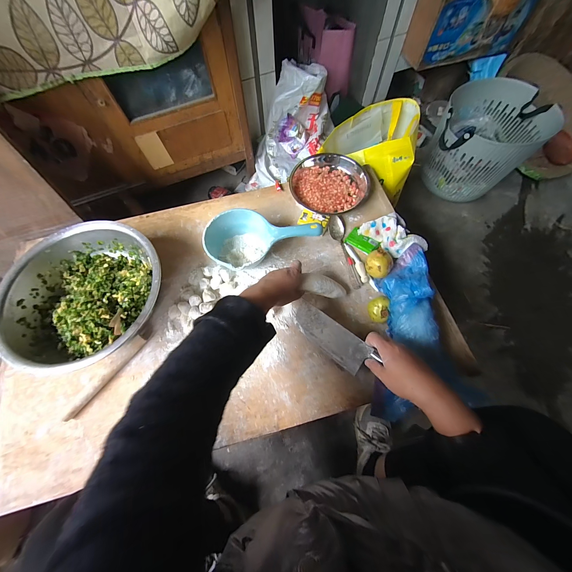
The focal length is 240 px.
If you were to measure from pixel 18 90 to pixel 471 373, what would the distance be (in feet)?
3.787

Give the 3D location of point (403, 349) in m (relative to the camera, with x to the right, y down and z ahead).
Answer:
(0.180, 0.097, 0.374)

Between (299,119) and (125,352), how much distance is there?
40.40 inches

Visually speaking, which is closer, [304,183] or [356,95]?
[304,183]

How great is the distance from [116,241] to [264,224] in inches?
14.13

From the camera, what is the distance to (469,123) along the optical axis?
86.9 centimetres

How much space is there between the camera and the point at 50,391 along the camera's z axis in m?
0.490

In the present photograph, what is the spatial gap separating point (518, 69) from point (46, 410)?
183.9 cm

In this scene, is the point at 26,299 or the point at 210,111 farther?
the point at 210,111

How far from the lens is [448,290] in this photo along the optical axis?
3.032 ft

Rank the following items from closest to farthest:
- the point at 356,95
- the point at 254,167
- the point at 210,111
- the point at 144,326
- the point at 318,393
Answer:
the point at 318,393 < the point at 144,326 < the point at 210,111 < the point at 254,167 < the point at 356,95

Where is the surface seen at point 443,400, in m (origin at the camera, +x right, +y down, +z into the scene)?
(0.202, 0.147, 0.312)

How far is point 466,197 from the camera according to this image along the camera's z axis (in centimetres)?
97.7

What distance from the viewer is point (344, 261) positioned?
59.5 centimetres

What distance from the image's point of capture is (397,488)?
0.253m

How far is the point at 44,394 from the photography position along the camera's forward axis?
49.0cm

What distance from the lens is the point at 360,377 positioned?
500mm

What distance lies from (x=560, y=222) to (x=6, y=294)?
70.66 inches

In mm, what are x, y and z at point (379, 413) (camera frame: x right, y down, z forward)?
(185, 253, 482)

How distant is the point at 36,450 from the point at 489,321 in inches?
50.08

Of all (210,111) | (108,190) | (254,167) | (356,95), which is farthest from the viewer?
(356,95)

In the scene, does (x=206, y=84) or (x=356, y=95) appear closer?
(x=206, y=84)

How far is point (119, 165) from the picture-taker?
805 mm
